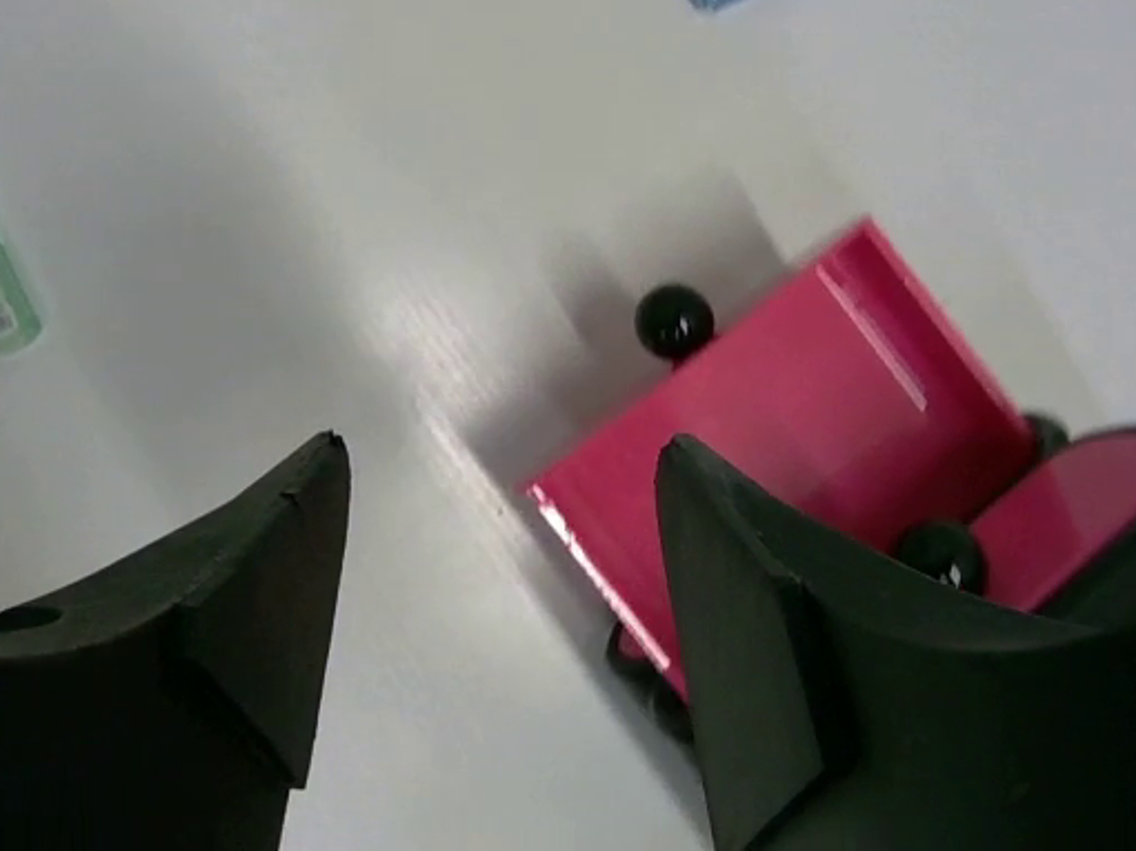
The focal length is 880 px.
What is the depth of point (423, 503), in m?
0.39
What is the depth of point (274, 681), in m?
0.10
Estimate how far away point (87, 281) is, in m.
0.37
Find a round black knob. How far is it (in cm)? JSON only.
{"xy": [672, 316], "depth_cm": 32.9}
